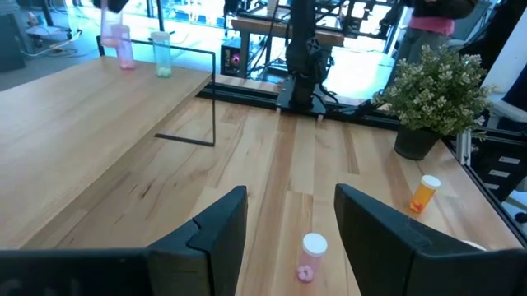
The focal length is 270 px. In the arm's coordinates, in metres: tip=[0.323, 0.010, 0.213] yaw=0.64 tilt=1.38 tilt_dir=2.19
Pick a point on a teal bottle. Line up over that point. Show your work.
Teal bottle: pixel (160, 53)
Where the gripper would land: below the picture
Offset right in the picture ≈ -0.165 m
Offset up in the picture ≈ 0.325 m
Picture right, in the arm's axes = (cos(yaw), sin(yaw)) = (cos(0.64), sin(0.64)) = (0.802, 0.597)
Picture up, in the arm's axes = (-sin(yaw), cos(yaw)) = (-0.597, 0.802)
Move = offset right × picture right + offset up × picture up = -0.165 × (0.802, 0.597) + 0.325 × (-0.597, 0.802) = (-0.326, 0.162) m
Target = tip + move = (0.323, 0.010) + (-0.326, 0.162) = (-0.003, 0.172) m
Length of the move = √((-0.326)² + 0.162²) = 0.364 m
Lined up to begin with (within 0.02 m)? 0.364 ≥ 0.02, so no
